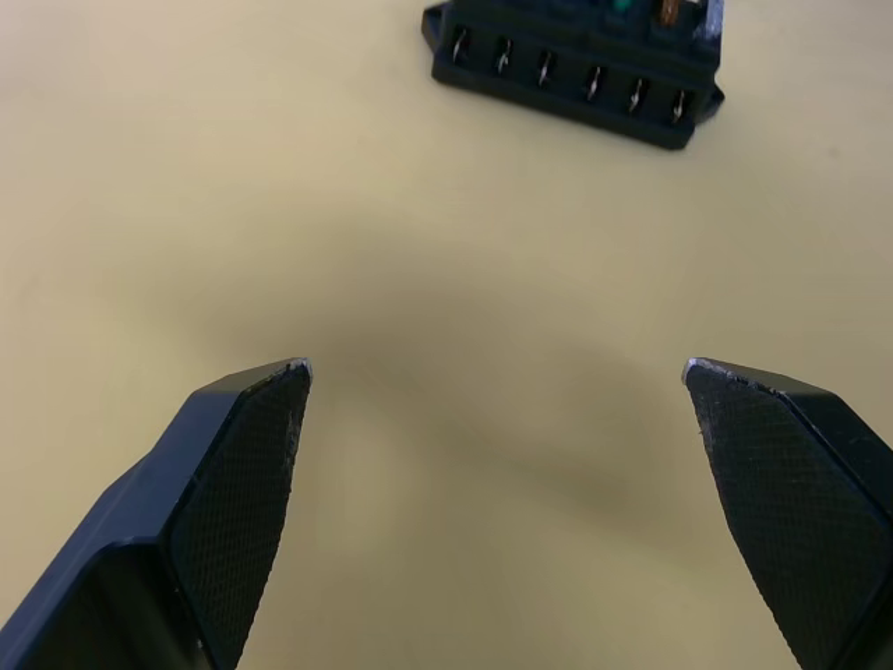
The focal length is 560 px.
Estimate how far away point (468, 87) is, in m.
0.204
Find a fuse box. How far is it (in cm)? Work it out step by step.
Pixel: (578, 67)
Edges: (431, 74), (715, 74)
Size in pixels = 715 - 431 = 284 px
Real size ≈ 9.8 cm
Distance = focal length * real size / size in pixels = 560 * 9.8 / 284 = 19.3 cm
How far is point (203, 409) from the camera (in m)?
0.071
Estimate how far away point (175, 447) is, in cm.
6.5
